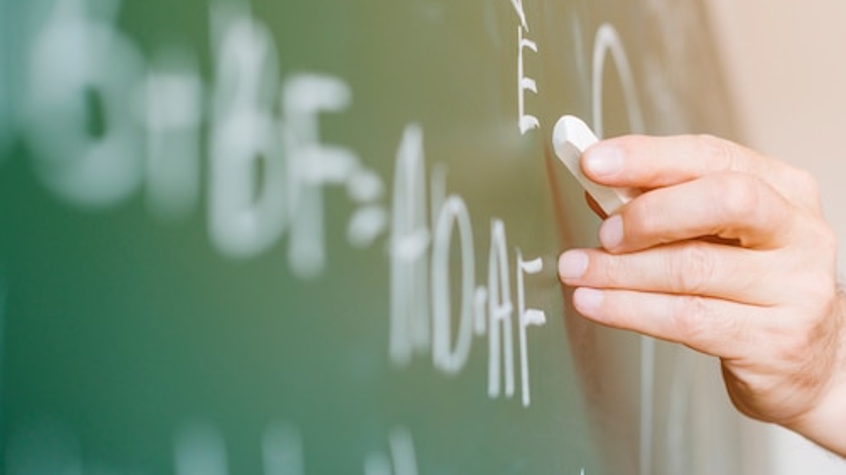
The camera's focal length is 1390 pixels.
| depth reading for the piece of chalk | 474 mm |
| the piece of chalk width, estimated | 13 mm |
